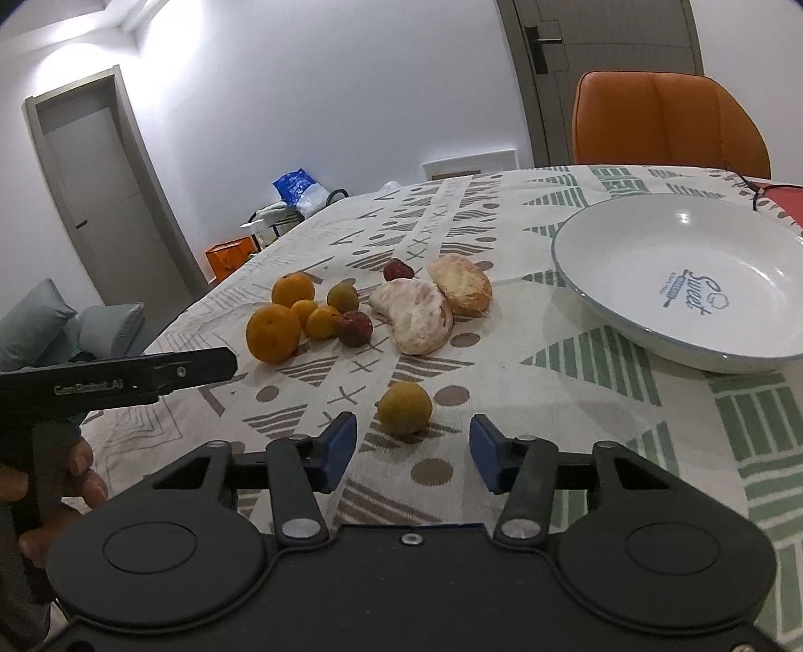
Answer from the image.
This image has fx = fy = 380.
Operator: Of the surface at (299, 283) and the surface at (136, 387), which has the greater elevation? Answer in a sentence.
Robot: The surface at (136, 387) is higher.
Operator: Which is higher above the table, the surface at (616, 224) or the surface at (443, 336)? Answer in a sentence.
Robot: It's the surface at (616, 224).
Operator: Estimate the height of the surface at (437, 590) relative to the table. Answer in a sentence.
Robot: Its height is 0.086 m.
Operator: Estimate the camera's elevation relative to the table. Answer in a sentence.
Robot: The camera is at 0.140 m.
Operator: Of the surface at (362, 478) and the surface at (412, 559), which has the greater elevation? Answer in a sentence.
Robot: It's the surface at (412, 559).
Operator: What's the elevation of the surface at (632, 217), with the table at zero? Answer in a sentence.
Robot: Its height is 0.025 m.
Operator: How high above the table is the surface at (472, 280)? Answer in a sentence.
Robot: It's 0.018 m up.
